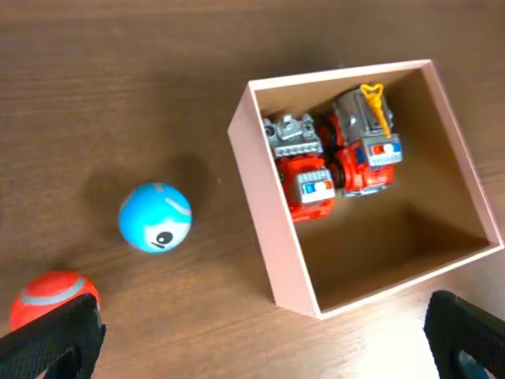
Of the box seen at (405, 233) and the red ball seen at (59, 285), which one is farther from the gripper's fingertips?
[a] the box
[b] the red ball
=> a
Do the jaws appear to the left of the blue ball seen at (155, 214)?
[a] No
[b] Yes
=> a
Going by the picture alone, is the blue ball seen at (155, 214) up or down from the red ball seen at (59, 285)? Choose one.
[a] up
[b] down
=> a
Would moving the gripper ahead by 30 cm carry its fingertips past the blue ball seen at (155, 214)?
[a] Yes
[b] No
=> a
